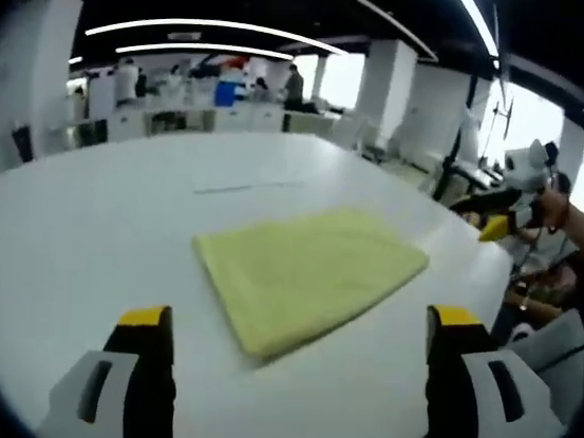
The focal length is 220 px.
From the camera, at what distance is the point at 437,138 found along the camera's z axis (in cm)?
367.2

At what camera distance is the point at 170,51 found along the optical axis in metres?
4.314

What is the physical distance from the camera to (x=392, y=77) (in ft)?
10.723

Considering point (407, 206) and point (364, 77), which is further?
point (364, 77)

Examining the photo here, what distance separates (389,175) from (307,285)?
690 mm

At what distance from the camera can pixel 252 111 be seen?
2218mm

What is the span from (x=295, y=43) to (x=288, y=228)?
687.7 cm

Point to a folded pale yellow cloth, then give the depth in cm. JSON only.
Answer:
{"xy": [304, 270], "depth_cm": 32.2}

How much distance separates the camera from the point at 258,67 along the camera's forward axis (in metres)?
5.411

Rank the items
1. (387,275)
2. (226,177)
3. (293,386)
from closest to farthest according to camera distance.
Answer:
(293,386)
(387,275)
(226,177)

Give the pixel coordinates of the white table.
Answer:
(78, 231)

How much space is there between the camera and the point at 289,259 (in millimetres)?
336

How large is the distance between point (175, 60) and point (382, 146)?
6.018 m

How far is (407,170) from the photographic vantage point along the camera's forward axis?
12.761 ft

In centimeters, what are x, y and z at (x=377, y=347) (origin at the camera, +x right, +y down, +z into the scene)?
(10.1, 15.6, 22.3)

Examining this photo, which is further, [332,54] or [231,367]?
[332,54]

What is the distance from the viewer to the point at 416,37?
256.8 cm

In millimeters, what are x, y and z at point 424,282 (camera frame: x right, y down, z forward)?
(228, 112, 329)

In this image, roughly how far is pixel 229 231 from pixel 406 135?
5011 millimetres
